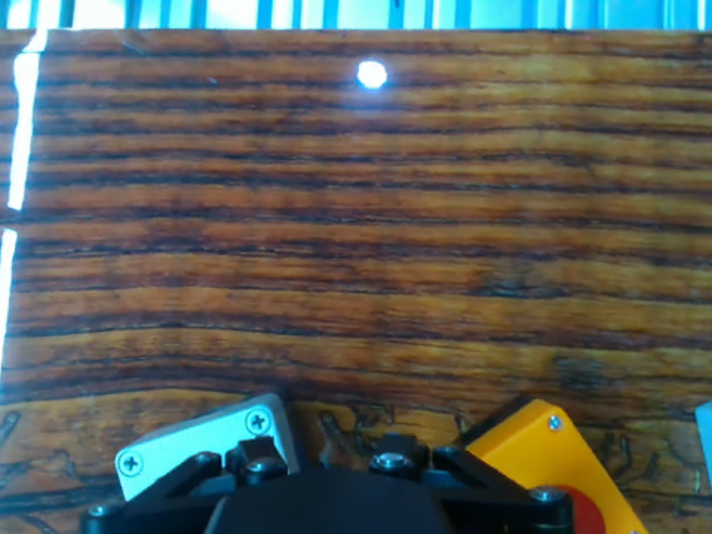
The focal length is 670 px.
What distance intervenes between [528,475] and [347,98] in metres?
0.231

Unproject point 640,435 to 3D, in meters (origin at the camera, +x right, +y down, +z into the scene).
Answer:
(0.161, 0.096, 0.387)

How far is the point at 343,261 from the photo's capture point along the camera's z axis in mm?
393

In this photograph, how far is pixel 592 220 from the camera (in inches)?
15.62

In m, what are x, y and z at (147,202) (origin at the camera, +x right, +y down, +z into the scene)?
(-0.123, -0.038, 0.394)

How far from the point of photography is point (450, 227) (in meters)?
0.395

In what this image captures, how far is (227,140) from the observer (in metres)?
0.397

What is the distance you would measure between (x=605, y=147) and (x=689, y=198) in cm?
5.6

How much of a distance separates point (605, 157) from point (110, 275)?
30.0cm

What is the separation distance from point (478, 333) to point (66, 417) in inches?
9.56

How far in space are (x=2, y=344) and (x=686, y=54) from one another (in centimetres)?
43.8

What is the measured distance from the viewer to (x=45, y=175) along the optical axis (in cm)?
39.4

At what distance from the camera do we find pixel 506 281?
1.291 ft

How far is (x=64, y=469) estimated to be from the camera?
38.2 cm

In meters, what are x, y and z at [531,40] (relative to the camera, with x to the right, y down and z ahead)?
(0.105, -0.136, 0.405)

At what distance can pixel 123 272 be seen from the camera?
1.282 feet

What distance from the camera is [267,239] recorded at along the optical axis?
15.48 inches

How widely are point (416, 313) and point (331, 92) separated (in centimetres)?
14.1
